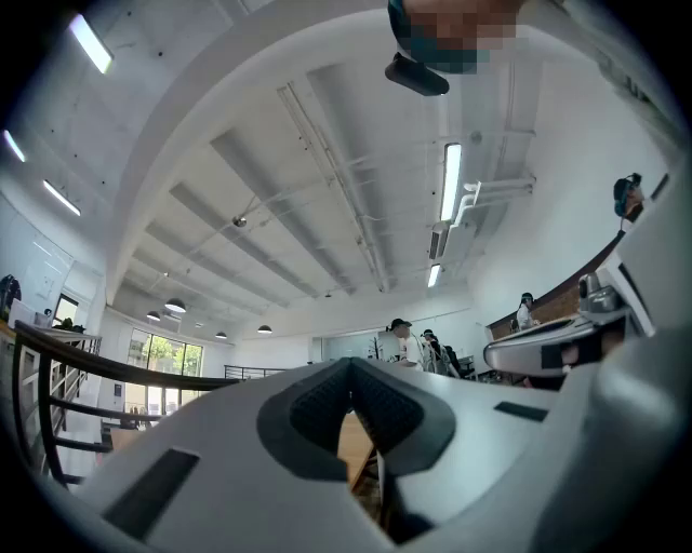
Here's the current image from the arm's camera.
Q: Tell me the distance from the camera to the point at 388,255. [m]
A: 3.98
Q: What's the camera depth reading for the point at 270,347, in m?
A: 5.96
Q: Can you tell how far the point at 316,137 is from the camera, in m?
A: 1.56
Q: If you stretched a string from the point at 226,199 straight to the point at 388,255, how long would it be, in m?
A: 3.68
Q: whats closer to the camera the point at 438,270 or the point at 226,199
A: point at 226,199
